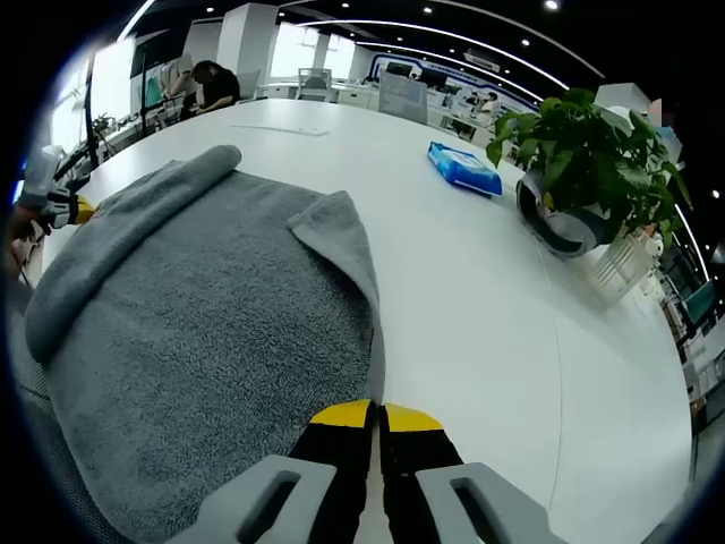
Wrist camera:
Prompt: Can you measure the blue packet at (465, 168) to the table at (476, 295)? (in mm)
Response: About 267 millimeters

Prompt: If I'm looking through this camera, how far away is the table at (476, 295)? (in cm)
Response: About 18.7 centimeters

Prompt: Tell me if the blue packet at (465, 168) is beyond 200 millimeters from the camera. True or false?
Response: True

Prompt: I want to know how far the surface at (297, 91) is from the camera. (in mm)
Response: About 2052 millimeters

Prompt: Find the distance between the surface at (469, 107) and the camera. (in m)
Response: About 2.301 meters

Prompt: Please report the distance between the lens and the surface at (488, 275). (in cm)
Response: About 20.8 centimeters

